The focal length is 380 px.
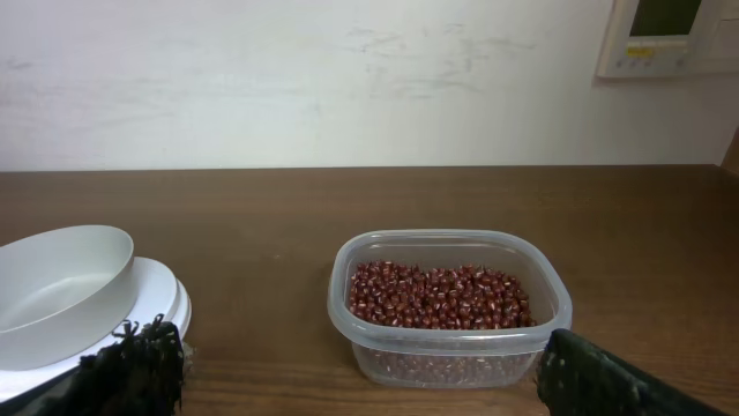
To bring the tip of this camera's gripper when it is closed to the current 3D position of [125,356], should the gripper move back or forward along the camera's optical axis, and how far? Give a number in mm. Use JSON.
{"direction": "back", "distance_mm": 23}

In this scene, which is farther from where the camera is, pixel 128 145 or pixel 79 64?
pixel 128 145

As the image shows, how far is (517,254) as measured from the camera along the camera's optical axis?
299 millimetres

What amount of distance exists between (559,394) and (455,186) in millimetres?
482

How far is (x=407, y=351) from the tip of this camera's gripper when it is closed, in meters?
0.140

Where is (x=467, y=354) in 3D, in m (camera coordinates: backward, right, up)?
(-0.221, 0.060, -0.087)

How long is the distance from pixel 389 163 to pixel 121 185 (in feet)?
1.408

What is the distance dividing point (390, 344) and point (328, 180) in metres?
0.387

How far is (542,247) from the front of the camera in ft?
1.368

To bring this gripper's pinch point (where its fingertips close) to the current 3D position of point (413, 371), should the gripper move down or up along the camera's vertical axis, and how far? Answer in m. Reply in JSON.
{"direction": "down", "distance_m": 0.076}

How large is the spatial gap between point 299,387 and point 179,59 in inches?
19.85

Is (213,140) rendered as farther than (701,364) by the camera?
Yes

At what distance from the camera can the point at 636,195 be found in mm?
518

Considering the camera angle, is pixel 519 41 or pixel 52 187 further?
pixel 52 187

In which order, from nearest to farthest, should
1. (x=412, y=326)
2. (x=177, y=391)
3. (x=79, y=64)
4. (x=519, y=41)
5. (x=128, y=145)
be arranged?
(x=177, y=391) < (x=412, y=326) < (x=519, y=41) < (x=79, y=64) < (x=128, y=145)

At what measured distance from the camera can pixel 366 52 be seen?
541 mm

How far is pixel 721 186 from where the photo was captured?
0.536m

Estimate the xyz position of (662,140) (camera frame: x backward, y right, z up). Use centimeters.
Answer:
(-59.3, 47.2, 10.7)

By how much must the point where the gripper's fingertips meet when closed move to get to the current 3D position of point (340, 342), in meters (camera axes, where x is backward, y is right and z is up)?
(-0.215, -0.022, -0.077)

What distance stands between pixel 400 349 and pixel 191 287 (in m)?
0.247

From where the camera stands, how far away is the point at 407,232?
1.042ft

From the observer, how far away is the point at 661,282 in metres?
0.363

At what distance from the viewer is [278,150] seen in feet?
2.036

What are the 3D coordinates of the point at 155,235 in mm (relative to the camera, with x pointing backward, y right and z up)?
(-460, -260, -34)

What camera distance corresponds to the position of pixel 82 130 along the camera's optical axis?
0.613 m

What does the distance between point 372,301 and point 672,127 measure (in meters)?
0.596

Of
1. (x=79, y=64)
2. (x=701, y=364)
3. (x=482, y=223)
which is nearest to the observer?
(x=701, y=364)
